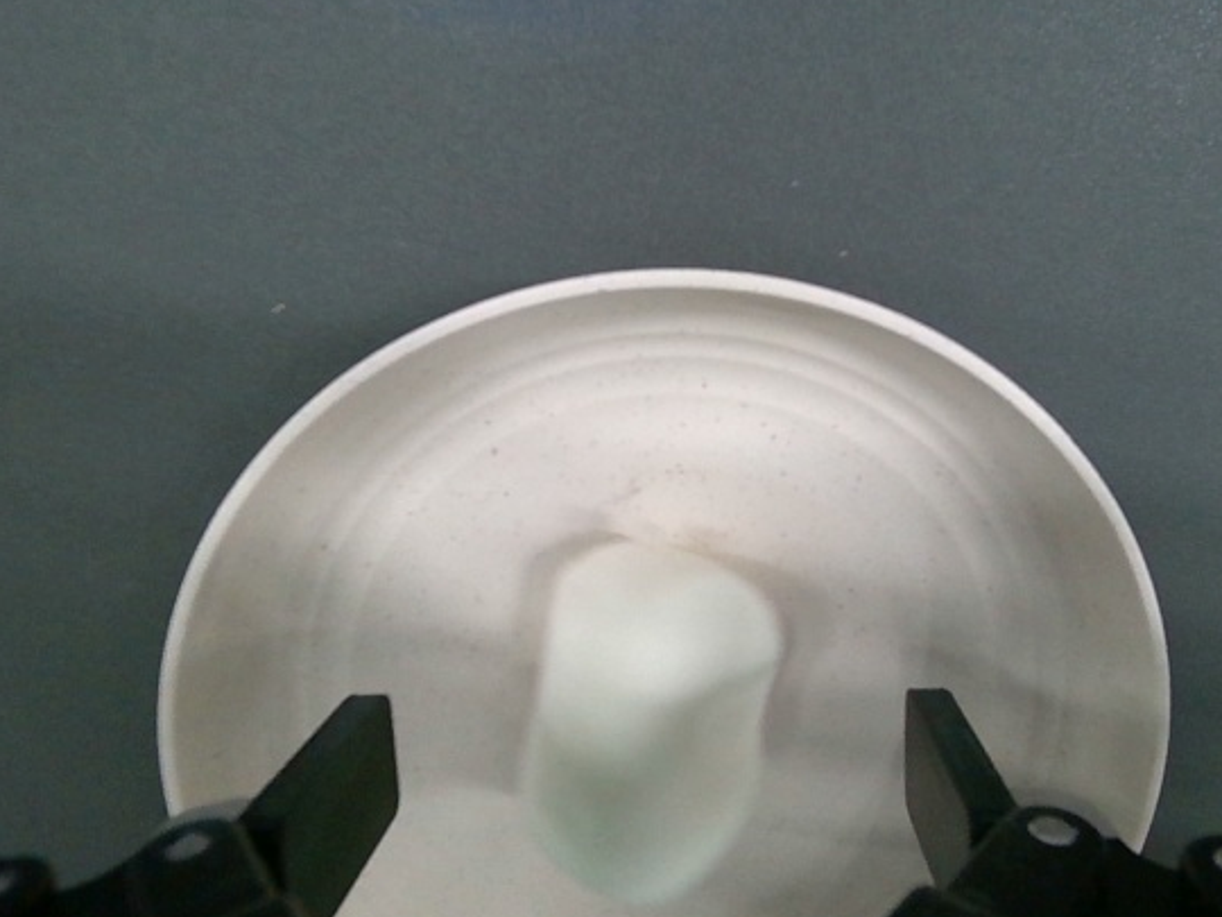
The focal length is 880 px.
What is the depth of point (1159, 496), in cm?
19.1
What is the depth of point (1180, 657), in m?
0.202
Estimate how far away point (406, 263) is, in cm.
17.5
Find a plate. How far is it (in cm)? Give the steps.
Position in the image: (779, 429)
Opposite edges: (175, 610), (1157, 610)
Apparent size = 1157 - 175 = 982 px
Real size ~ 18.6 cm
Distance = focal length * real size / apparent size = 880 * 18.6 / 982 = 16.7 cm
